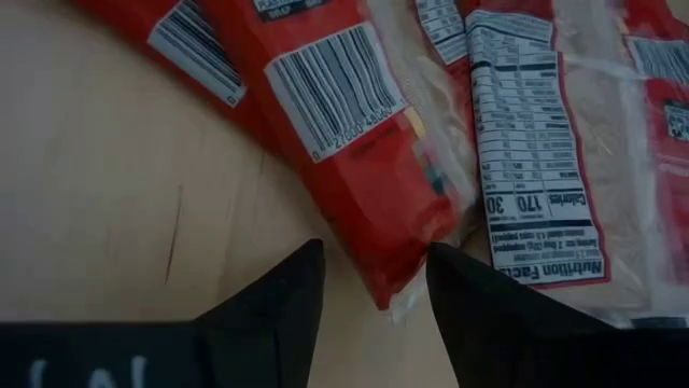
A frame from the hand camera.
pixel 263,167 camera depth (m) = 0.099
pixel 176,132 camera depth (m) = 0.090
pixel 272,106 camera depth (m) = 0.088
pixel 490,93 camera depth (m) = 0.123
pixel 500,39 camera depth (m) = 0.130
